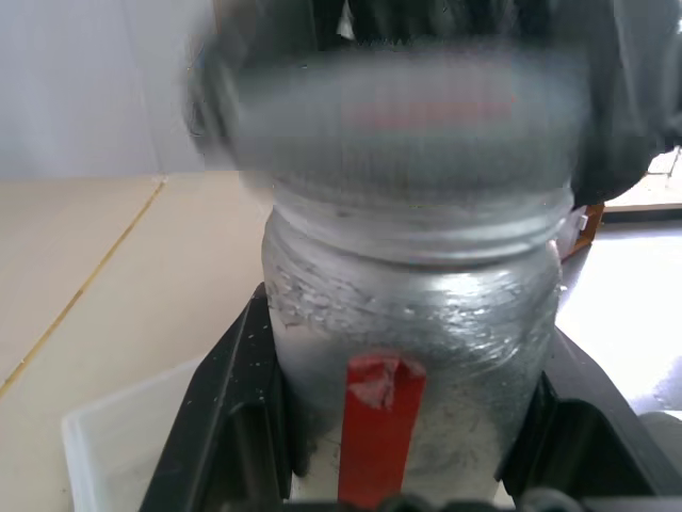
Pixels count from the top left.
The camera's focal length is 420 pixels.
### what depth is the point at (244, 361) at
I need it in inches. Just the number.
2.5

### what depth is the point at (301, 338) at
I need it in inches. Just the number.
2.3

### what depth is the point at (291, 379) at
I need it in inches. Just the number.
2.4

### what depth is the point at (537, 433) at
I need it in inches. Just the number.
2.5

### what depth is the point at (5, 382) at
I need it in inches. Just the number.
11.3

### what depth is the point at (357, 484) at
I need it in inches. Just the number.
2.5

